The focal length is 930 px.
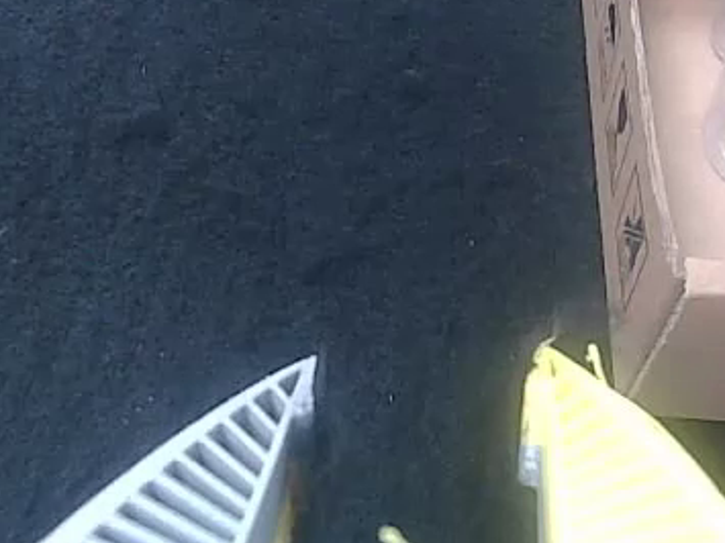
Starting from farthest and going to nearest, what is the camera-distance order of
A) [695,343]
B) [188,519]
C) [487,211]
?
[487,211] → [695,343] → [188,519]

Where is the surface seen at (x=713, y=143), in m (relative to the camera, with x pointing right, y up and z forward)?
(0.092, 0.033, 0.237)

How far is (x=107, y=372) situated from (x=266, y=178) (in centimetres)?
6.0

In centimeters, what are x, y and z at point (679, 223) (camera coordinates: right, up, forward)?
(7.9, 1.2, 22.7)

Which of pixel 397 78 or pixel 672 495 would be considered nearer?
pixel 672 495

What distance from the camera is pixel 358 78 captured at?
24.6cm

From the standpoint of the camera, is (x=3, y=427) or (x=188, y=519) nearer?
(x=188, y=519)

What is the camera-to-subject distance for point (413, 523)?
187mm

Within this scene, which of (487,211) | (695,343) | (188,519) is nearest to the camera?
(188,519)

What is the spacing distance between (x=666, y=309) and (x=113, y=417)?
112mm

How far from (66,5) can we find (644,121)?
163 mm

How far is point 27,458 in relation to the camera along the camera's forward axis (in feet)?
0.626

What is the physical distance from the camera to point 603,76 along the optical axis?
22.7cm

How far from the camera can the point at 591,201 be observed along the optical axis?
227 millimetres

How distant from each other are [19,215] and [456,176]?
10.4 cm

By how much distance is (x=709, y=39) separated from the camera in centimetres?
25.7

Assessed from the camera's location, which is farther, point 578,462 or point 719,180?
point 719,180

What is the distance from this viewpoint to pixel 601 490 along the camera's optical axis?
0.103 metres

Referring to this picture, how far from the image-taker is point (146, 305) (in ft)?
0.684

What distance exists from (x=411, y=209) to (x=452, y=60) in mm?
52

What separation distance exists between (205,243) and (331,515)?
69mm

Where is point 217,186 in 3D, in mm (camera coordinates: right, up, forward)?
(-35, 21, 226)

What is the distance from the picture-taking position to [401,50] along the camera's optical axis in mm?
252
